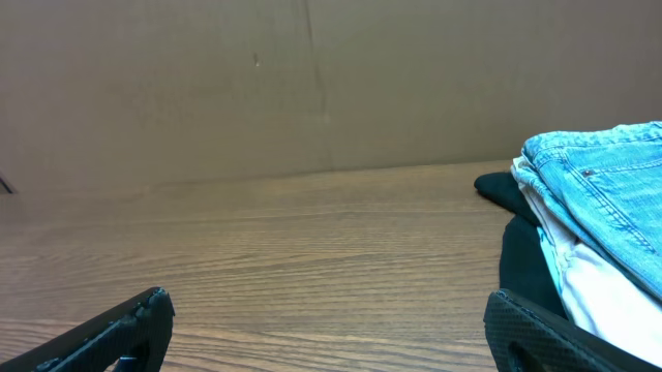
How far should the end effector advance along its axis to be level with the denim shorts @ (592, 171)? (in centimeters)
roughly 26.1 cm
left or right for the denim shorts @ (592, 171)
right
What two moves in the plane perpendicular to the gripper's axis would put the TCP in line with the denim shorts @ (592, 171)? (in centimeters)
28.2 cm right, 6.4 cm down
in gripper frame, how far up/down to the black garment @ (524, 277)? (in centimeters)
14.5 cm down
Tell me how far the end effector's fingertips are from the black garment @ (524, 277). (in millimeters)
roughly 303 mm
